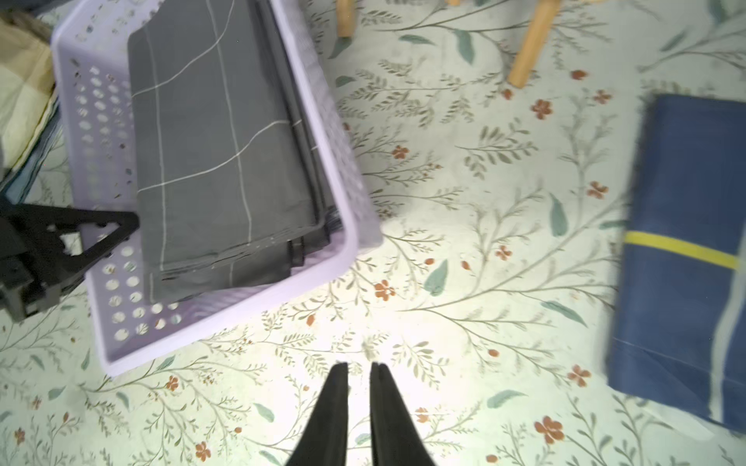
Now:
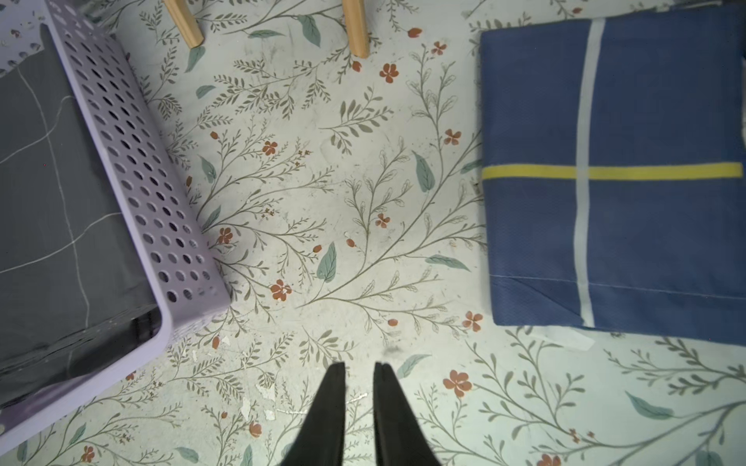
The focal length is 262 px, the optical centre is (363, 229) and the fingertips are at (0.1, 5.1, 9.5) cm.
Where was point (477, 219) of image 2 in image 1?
[607, 278]
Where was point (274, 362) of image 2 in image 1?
[365, 355]
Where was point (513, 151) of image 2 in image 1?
[669, 224]
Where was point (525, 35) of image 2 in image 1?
[711, 109]
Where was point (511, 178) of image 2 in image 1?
[661, 251]
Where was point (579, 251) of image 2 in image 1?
[720, 342]
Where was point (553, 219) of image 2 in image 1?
[699, 303]
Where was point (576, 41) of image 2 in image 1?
out of view
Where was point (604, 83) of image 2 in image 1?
out of view
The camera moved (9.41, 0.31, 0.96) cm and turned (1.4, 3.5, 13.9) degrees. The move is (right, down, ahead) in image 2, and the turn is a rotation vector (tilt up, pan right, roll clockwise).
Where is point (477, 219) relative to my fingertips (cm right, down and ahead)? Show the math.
In image 1: (607, 278)
Lens distortion: small
Without the rotation = (607, 278) rotated by (-1.4, -3.5, -13.9) degrees = (584, 227)
Disparity in x = 584 - 477 = 107 px
Pixels from centre = 584 - 363 = 221 px
Depth = (focal length × move right - pixels from centre × move ahead) / disparity = (262 × 9.41 - 221 × 0.96) / 107 = (2465.42 - 212.16) / 107 = 2253.26 / 107 = 21.1 cm
Right of the camera = (x - centre x) × depth / focal length = (477 - 363) × 21.1 / 262 = 9.2 cm
Down from the camera = (y - centre y) × depth / focal length = (219 - 229) × 21.1 / 262 = -0.8 cm
Offset = (right, down, depth) - fingertips = (9.2, -0.8, 21.1) - (0.1, 5.1, 9.5) = (9.1, -5.9, 11.6) cm
If I closed now, would that point be between the fingertips? no
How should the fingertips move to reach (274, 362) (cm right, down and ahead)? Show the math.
In image 1: (365, 355)
Lens distortion: small
Without the rotation = (365, 355) rotated by (-1.4, -3.5, -13.9) degrees = (380, 360)
Disparity in x = 380 - 274 = 106 px
Pixels from centre = 380 - 363 = 17 px
Depth = (focal length × move right - pixels from centre × move ahead) / disparity = (262 × 9.41 - 17 × 0.96) / 106 = (2465.42 - 16.32) / 106 = 2449.1 / 106 = 23.1 cm
Right of the camera ≈ -7.8 cm
Down from the camera ≈ 11.0 cm
Offset = (right, down, depth) - fingertips = (-7.8, 11.0, 23.1) - (0.1, 5.1, 9.5) = (-7.9, 5.9, 13.6) cm
If I closed now, would that point be between the fingertips? no
